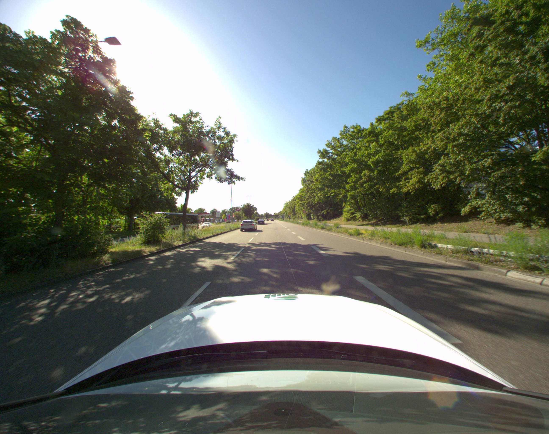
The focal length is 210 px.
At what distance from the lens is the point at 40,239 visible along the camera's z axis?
549cm

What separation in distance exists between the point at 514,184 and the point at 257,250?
37.4ft

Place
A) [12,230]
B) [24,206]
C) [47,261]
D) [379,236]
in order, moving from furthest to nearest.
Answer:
[379,236] → [47,261] → [24,206] → [12,230]

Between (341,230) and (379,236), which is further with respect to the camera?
(341,230)

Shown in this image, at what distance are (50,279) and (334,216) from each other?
4224 cm

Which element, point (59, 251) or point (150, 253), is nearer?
point (59, 251)

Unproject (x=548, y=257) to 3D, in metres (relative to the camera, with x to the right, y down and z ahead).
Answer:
(5.78, 0.89, 4.40)

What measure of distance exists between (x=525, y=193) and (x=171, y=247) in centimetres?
1652

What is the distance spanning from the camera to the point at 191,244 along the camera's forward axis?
1295 cm

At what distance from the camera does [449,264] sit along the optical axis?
20.0 ft

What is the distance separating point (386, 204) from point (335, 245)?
35.5 feet

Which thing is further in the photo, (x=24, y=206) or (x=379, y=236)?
(x=379, y=236)

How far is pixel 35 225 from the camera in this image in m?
5.28

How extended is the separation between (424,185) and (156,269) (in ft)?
57.0

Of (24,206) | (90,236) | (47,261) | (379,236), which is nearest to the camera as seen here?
(24,206)

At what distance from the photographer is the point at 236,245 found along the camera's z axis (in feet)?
40.3

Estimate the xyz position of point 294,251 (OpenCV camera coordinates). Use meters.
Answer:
(0.72, 1.60, 9.28)

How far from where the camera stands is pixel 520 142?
9554 mm

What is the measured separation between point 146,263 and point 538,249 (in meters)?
11.2

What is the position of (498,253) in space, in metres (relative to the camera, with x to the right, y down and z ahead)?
(6.01, 1.02, 5.62)

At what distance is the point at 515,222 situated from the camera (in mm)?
9209

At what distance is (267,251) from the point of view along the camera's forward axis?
30.7 feet

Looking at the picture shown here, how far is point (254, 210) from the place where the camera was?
7127 centimetres
